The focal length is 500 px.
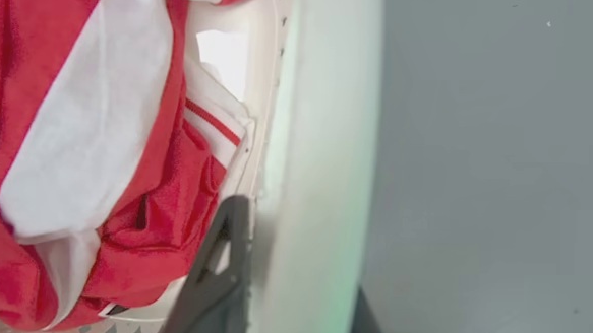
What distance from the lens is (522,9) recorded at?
1.378ft

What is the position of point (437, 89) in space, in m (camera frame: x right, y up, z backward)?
(0.116, 0.064, -0.428)

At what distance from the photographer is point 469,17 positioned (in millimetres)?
423

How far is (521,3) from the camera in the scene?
1.377 ft

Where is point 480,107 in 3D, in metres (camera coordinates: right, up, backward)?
(0.150, 0.049, -0.426)

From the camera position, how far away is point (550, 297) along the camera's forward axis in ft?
1.290

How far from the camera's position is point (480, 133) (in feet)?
1.386

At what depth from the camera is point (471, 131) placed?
1.386ft

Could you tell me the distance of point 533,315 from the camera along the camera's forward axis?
15.53 inches

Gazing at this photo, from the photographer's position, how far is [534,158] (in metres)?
0.420

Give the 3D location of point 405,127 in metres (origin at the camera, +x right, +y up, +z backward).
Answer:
(0.089, 0.033, -0.427)

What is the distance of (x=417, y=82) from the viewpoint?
1.408 ft
